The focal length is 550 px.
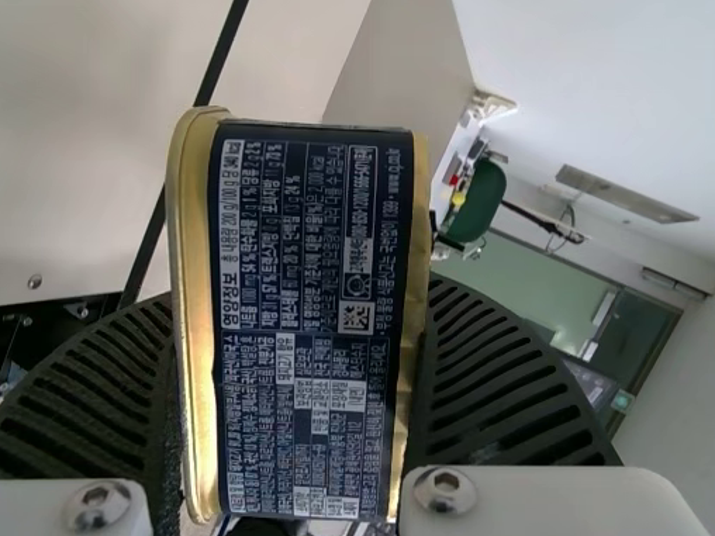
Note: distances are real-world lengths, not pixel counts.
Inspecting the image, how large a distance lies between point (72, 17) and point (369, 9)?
53.8 cm

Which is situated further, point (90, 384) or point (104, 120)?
point (104, 120)

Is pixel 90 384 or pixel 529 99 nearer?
pixel 90 384

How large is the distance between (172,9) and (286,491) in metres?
0.488

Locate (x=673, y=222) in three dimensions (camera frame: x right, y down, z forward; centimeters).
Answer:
(145.7, -20.7, 255.0)

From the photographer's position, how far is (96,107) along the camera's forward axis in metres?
0.463

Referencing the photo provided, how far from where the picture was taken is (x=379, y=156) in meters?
0.100

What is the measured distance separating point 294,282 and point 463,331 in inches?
1.35

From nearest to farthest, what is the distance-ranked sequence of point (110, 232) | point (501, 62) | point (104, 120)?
1. point (104, 120)
2. point (110, 232)
3. point (501, 62)

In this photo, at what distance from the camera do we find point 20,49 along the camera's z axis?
378 millimetres

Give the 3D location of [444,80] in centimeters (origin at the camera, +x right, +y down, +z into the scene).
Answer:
(22.0, -47.7, 141.2)

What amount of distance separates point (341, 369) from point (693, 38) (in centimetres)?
108.3

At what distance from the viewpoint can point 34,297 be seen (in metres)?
0.495

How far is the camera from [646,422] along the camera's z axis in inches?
141.31

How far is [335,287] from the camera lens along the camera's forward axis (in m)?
0.104

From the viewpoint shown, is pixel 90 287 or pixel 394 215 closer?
pixel 394 215

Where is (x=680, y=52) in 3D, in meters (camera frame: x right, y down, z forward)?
(0.582, -0.388, 1.000)

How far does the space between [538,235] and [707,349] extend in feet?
4.063

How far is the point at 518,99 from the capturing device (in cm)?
167.8

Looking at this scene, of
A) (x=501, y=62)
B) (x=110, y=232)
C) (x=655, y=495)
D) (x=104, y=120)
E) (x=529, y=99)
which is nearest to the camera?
(x=655, y=495)

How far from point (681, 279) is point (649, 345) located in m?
0.578

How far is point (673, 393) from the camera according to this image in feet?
11.319

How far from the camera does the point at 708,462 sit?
2.897m
